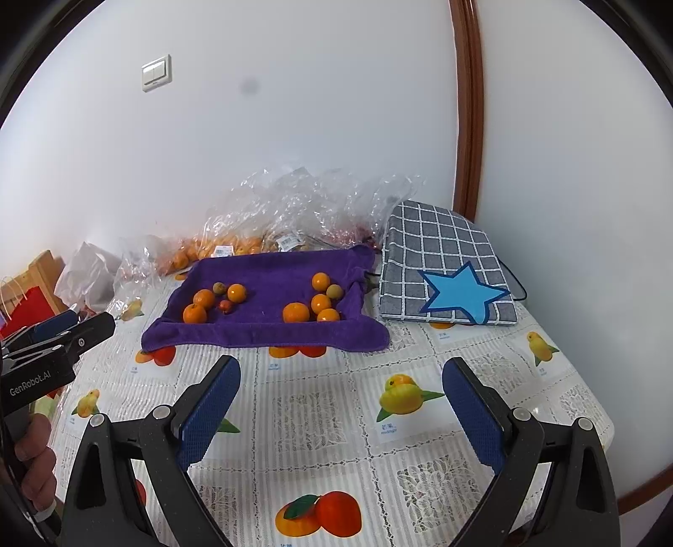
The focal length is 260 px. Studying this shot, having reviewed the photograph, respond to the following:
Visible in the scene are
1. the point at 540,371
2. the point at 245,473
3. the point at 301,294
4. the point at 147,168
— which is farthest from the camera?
the point at 147,168

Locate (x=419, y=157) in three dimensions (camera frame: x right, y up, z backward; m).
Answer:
(0.209, 0.342, -0.607)

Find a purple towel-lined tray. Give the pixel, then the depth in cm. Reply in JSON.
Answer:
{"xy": [277, 277], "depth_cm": 49.3}

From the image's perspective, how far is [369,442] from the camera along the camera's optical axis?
0.24 m

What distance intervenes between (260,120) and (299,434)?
24.56 inches

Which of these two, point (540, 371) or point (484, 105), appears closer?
point (540, 371)

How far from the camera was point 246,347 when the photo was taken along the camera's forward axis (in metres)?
0.35

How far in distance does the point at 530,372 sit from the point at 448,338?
13.9cm

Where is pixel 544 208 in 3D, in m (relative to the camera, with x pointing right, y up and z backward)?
(0.417, 0.159, -0.394)

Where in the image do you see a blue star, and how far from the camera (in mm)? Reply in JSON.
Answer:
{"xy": [463, 294], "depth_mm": 399}

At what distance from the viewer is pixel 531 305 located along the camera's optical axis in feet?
1.54

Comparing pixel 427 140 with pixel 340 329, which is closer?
pixel 340 329

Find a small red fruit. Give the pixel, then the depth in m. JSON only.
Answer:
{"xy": [226, 306], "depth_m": 0.402}

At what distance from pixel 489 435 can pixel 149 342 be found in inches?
18.17

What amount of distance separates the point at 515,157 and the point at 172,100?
2.722ft

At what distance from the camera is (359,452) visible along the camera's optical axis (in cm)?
23.0

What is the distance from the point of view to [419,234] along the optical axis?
509 mm

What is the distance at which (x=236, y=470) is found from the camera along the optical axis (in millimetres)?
208

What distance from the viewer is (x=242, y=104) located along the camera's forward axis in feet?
1.53

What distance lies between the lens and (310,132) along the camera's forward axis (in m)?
0.54

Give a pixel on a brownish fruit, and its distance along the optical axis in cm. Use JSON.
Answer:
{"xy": [334, 290], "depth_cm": 42.1}
